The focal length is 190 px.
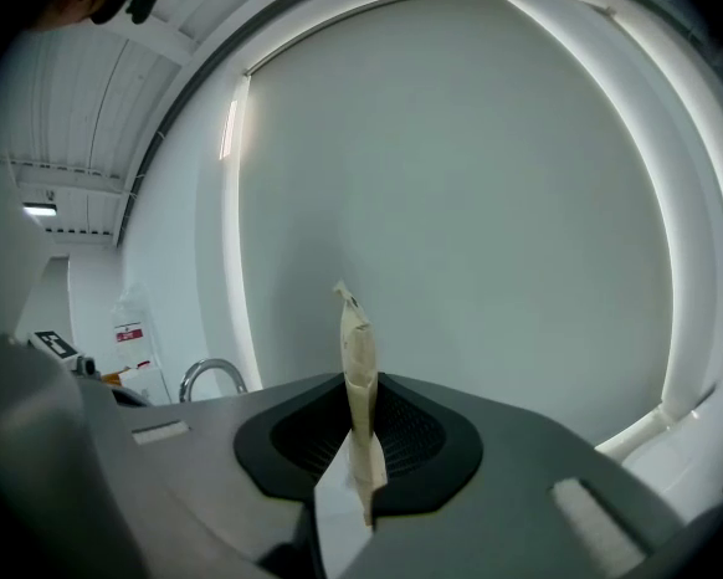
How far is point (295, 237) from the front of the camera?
0.537 m

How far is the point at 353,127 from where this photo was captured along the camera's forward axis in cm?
45.6

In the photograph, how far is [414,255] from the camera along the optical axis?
0.421 m

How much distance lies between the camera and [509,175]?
1.079ft

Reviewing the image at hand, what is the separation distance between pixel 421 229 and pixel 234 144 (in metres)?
0.929

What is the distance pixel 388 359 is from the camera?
45.4 centimetres

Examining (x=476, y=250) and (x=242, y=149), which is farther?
(x=242, y=149)

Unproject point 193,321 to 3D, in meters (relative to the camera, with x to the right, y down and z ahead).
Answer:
(-0.537, 0.103, 0.482)

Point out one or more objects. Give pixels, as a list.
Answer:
- toothbrush (358, 382)

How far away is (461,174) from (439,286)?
10.84 inches

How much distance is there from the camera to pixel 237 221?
0.654m

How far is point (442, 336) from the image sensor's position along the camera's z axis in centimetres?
40.7

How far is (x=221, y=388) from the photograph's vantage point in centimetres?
50.4

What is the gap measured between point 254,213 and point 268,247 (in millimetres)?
166

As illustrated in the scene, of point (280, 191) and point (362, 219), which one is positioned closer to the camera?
point (362, 219)

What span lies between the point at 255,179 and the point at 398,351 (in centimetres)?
77.2

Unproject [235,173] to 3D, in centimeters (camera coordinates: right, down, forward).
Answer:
(-55.1, -50.1, 65.0)

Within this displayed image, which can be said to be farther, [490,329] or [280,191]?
[280,191]
